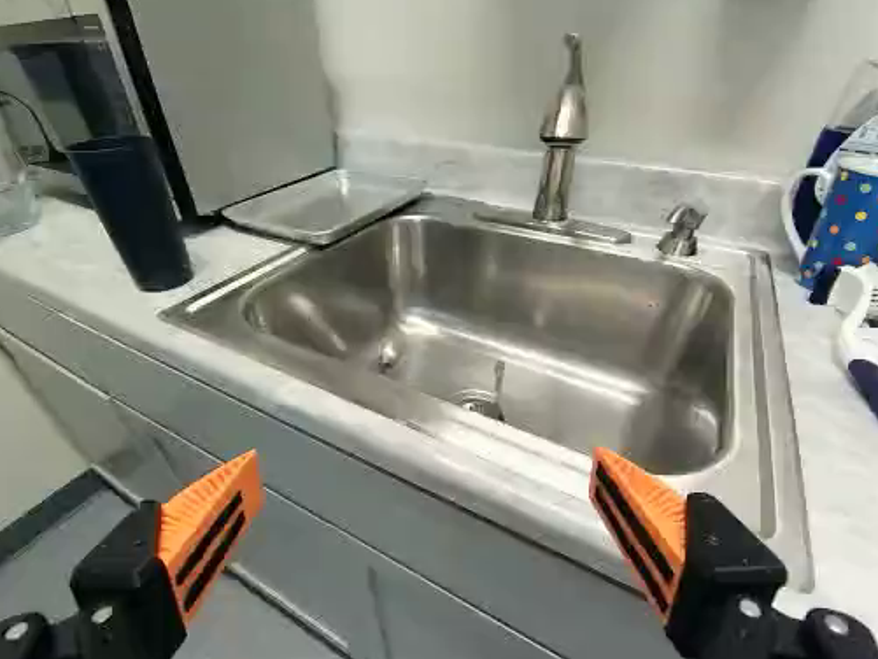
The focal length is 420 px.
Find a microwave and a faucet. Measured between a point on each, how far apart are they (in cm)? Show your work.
Microwave: at (202, 67), depth: about 58.0 cm
Faucet: at (684, 218), depth: about 55.4 cm
Difference across the image: about 70.0 cm
Depth difference = 58.0 - 55.4 = 2.6 cm
Straight-line distance = sqrt(difference across the image^2 + depth difference^2) = sqrt(70.0^2 + 2.6^2) = 70.0 cm
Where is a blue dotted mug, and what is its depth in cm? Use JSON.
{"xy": [871, 200], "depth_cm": 42.3}
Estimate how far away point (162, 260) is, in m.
0.502
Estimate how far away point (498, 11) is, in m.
0.637
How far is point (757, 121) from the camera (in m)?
0.564
